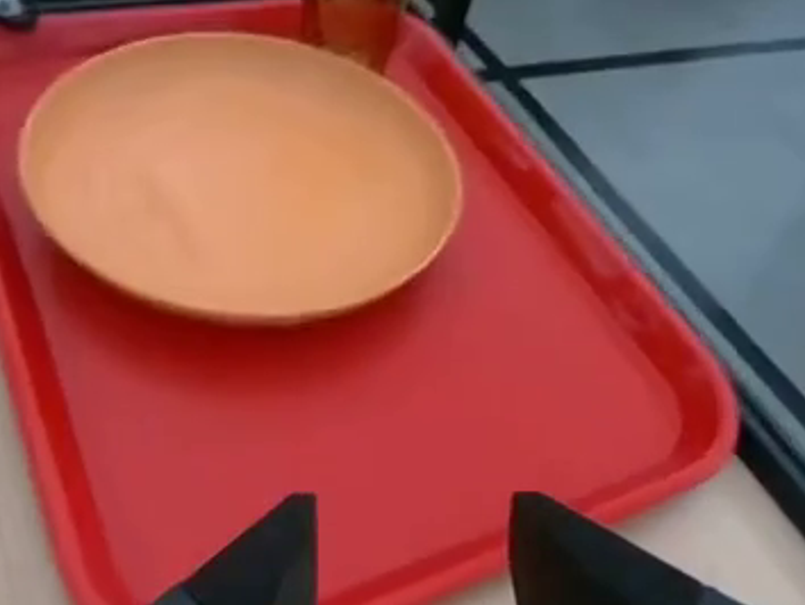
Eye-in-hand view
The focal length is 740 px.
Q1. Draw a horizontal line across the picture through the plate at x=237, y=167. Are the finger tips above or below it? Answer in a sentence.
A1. In the picture, the finger tips are below the plate at x=237, y=167.

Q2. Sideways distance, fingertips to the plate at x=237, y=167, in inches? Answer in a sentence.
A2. I need to move sideways to line up with the plate at x=237, y=167, and the move is 2.9 inches left.

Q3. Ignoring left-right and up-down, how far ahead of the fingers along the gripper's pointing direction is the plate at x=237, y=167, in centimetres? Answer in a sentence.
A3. Counting only the direction the gripper points, the plate at x=237, y=167 is ahead of the jaw tips by 36.7 centimetres.

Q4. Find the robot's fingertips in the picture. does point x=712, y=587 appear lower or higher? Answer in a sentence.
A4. In the picture, point x=712, y=587 appears lower than the robot's fingertips.

